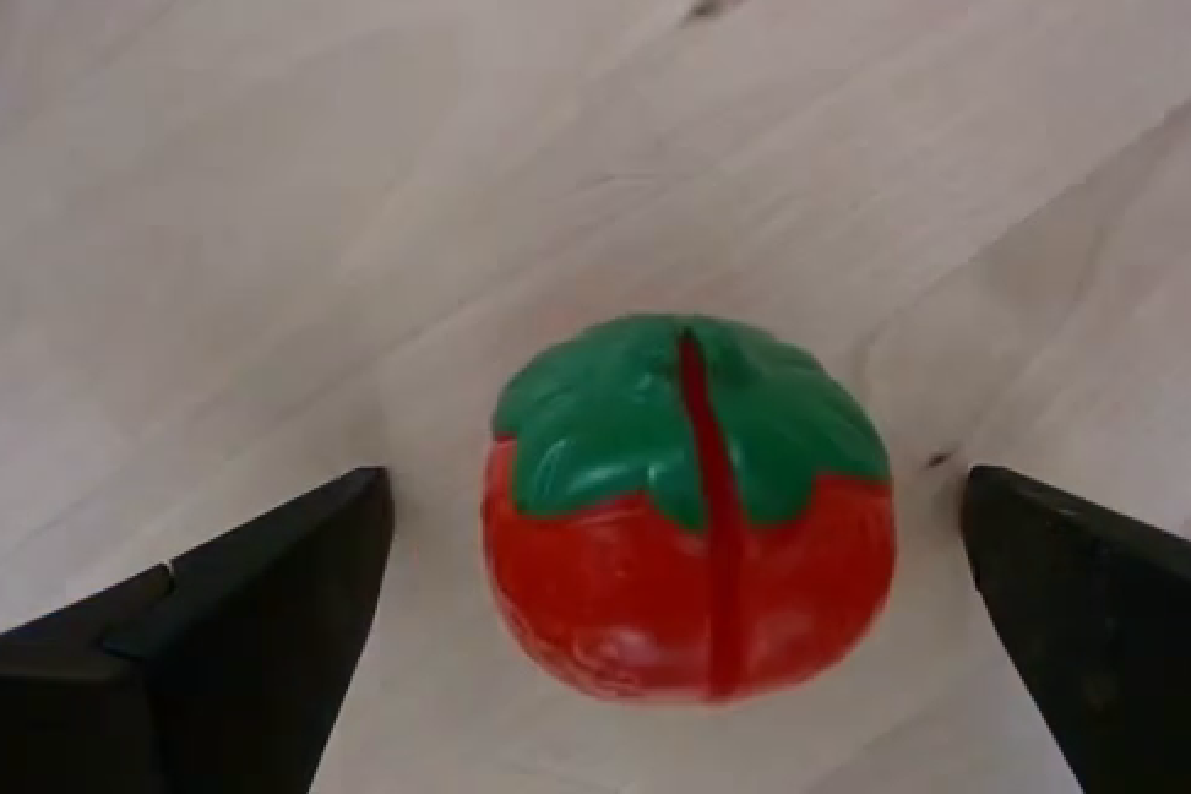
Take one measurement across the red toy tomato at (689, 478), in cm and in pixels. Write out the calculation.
True span ≈ 3.7 cm
Edge pixels: (689, 317), (689, 699)
Span in the image = 699 - 317 = 382 px
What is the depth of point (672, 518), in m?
0.07
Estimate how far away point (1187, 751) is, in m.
0.06
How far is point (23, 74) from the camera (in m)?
0.11
